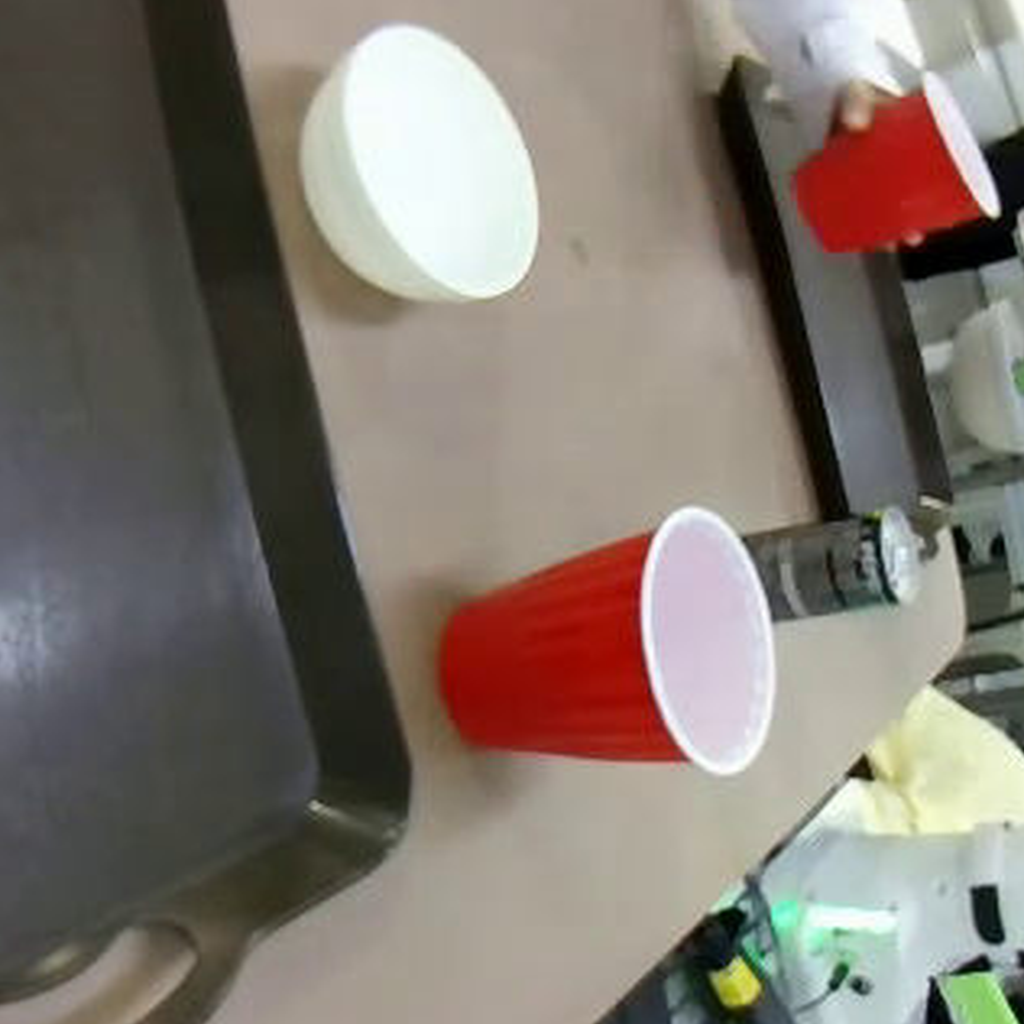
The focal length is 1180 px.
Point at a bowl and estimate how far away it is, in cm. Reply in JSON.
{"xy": [416, 157], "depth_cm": 41.7}
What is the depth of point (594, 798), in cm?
52.9
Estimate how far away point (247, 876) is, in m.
0.35
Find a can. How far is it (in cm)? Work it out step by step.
Position in the image: (840, 565)
Opposite edges: (827, 523), (845, 612)
Span in pixels = √((845 − 827)² + (612 − 523)²) = 91 px
Real span ≈ 4.7 cm
Depth = focal length × real span ÷ span in pixels = 1180 × 4.7 ÷ 91 = 60.9 cm
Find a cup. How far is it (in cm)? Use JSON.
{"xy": [623, 652], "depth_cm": 39.2}
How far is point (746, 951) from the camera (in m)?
0.85
